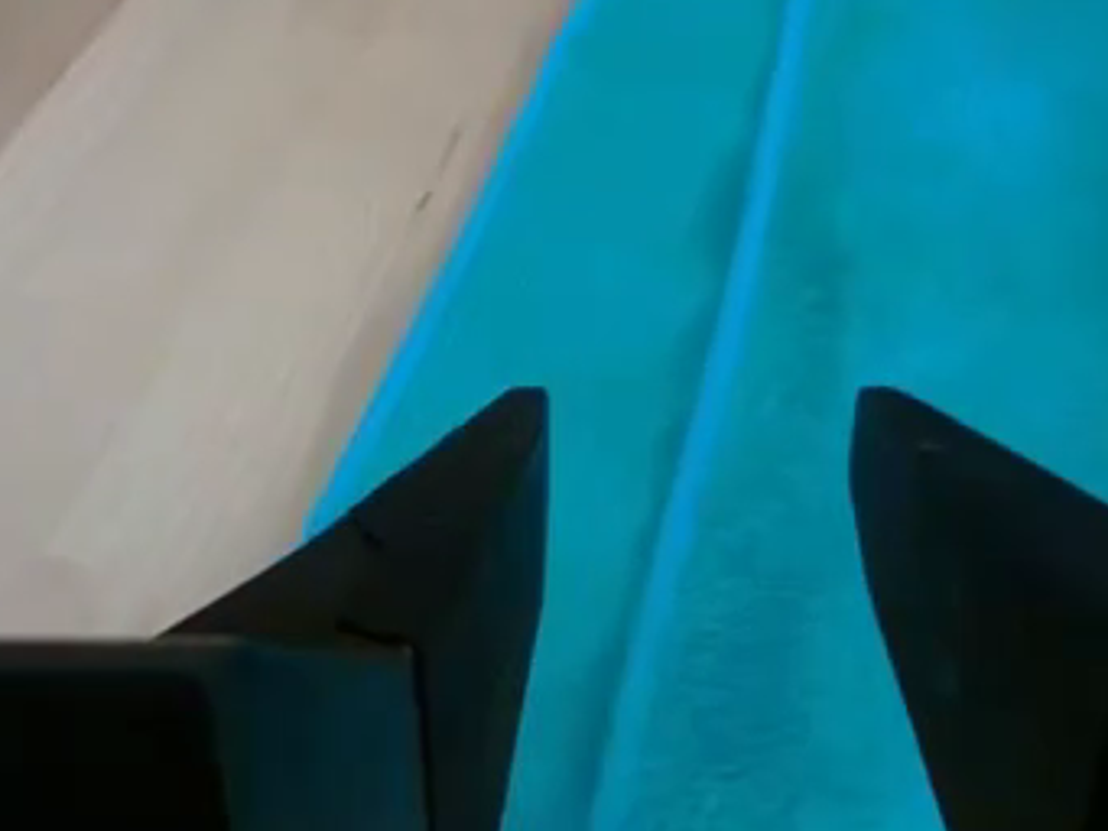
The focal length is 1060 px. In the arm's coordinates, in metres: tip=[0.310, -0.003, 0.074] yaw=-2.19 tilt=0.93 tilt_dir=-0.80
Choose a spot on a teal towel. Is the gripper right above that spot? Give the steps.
Teal towel: at (888, 163)
Where the gripper would land: (547, 634)
Gap right in the image: about 0.073 m
Gap up in the image: about 0.105 m
Image right, in the arm's axes = (cos(yaw), sin(yaw)) = (cos(-2.19), sin(-2.19)) = (-0.580, -0.814)
Image up, in the arm's axes = (-sin(yaw), cos(yaw)) = (0.814, -0.580)
Move = gap right * image right + gap up * image up = 0.073 * (-0.580, -0.814) + 0.105 * (0.814, -0.580) = (0.043, -0.120) m
Goal = tip + move = (0.310, -0.003) + (0.043, -0.120) = (0.353, -0.123) m
Length of the move = sqrt(0.043^2 + (-0.120)^2) = 0.127 m
Lined up (within 0.02 m)? 0.127 >= 0.02, so no
